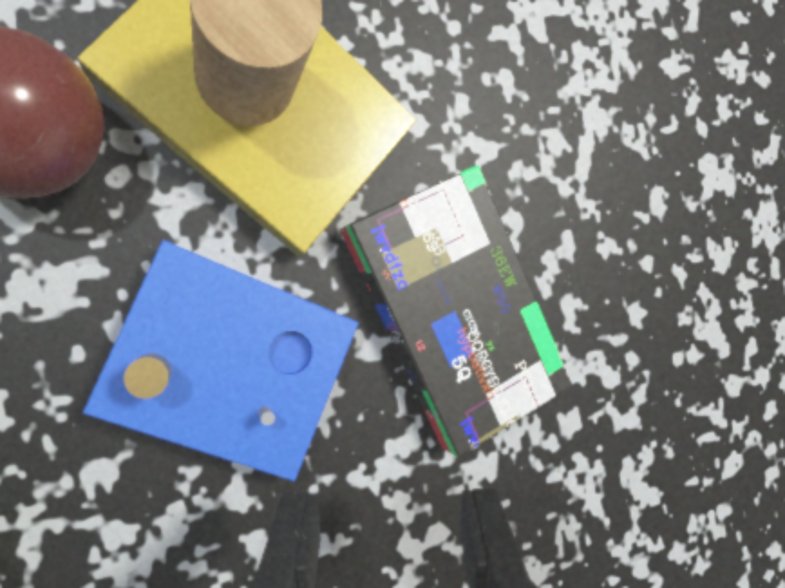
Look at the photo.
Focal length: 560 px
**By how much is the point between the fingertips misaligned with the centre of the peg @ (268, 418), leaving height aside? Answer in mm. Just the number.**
35

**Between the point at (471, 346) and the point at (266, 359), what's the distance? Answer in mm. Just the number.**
70

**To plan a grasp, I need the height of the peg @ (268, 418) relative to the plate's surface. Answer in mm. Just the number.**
10

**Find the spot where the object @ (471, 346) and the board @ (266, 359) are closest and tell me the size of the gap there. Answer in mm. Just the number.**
11

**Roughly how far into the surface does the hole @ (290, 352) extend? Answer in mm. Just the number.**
4

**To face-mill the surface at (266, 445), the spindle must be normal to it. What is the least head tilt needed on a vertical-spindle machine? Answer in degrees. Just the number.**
0

